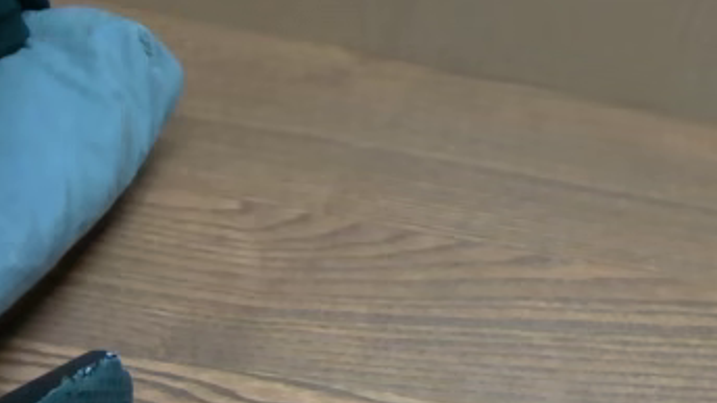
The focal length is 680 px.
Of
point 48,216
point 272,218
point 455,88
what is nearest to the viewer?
point 48,216

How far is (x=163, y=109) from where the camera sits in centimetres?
39.4

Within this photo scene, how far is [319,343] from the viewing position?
1.077ft

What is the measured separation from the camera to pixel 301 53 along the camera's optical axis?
1.952ft

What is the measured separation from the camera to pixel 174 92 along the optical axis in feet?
1.325

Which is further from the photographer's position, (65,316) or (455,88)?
(455,88)

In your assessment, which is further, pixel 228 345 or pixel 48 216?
pixel 228 345

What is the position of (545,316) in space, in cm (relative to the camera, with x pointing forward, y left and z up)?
(36.0, -10.1, -6.2)

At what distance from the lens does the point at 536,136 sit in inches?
20.79

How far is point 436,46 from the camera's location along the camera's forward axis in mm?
599

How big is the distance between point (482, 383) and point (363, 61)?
35.5 centimetres

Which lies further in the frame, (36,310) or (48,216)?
(36,310)

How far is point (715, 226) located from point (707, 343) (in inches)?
5.15

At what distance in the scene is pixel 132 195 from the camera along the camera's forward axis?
40.6 cm

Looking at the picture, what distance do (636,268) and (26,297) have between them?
32.8cm

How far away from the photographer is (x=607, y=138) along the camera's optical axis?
1.777 ft

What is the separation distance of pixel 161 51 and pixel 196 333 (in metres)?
0.168

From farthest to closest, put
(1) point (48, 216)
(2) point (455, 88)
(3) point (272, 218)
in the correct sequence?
(2) point (455, 88) > (3) point (272, 218) > (1) point (48, 216)

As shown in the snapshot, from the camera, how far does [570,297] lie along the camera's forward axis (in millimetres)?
373

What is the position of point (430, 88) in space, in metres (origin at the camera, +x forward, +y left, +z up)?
(0.576, -0.063, 0.097)

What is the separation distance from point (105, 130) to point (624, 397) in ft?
0.917

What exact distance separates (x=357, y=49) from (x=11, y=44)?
320 mm

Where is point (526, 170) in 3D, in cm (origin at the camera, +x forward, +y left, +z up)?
(48.3, -12.3, 2.3)
